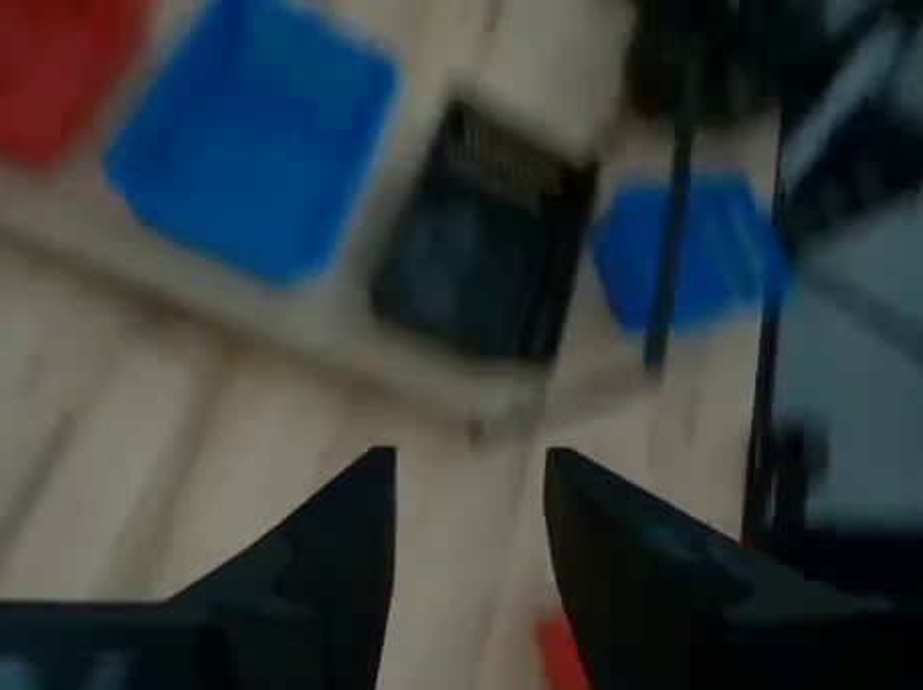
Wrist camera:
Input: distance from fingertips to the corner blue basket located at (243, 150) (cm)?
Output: 33.7 cm.
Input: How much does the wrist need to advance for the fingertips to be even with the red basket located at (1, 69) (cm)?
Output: 28.7 cm.
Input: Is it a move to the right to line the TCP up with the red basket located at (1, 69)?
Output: Nope.
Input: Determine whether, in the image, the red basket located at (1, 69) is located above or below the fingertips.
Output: Above.
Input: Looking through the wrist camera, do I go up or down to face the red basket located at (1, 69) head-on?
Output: Up.
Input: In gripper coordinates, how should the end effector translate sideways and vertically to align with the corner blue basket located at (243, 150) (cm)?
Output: Left 11.7 cm, then up 4.6 cm.
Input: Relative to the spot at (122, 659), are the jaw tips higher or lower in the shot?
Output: Higher.
